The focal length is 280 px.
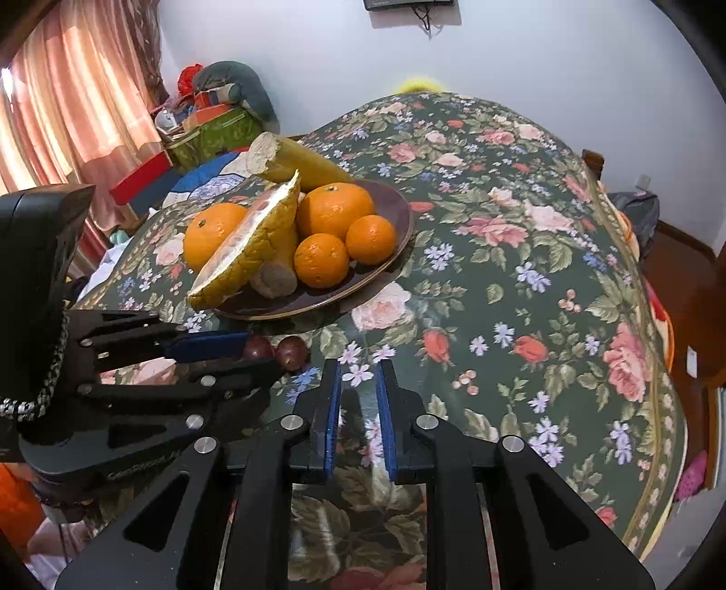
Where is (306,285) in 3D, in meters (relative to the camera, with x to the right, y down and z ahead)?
(-0.034, -0.011, 0.199)

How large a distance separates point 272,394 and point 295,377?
0.017m

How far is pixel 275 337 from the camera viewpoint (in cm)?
17.9

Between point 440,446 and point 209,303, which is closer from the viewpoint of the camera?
point 440,446

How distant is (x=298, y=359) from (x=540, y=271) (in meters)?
0.182

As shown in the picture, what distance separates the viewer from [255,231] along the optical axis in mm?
154

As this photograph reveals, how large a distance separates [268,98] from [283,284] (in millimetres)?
1670

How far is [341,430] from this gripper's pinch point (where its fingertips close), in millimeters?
30

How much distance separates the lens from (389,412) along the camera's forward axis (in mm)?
87

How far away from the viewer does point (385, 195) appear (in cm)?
24.7

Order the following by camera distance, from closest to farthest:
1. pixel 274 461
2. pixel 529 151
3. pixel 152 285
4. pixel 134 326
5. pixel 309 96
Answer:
pixel 274 461, pixel 134 326, pixel 152 285, pixel 529 151, pixel 309 96

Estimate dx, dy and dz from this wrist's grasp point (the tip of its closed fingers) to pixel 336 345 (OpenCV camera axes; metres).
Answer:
(-0.012, -0.010, 0.039)

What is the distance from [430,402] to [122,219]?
1342mm

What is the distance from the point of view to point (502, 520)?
0.047 metres

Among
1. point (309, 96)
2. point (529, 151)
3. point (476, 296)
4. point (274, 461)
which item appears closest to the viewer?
point (274, 461)

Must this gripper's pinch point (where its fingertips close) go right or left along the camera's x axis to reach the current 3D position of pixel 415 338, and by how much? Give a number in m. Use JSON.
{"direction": "right", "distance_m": 0.034}

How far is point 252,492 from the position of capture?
0.051 meters

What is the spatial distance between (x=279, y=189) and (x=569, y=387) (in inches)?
8.98

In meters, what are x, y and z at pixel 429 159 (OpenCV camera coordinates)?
(0.103, -0.194, 0.343)

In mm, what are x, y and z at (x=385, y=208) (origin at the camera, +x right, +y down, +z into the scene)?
(26, -81, 235)

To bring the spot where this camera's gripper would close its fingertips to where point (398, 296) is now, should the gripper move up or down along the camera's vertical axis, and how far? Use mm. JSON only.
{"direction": "up", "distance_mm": 40}

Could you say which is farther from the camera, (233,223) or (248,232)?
(233,223)

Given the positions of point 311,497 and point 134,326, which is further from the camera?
point 134,326

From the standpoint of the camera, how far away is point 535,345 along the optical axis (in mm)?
148

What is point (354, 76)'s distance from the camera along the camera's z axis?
3.570ft

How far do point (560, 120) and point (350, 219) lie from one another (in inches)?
54.92

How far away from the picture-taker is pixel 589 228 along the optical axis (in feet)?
0.691
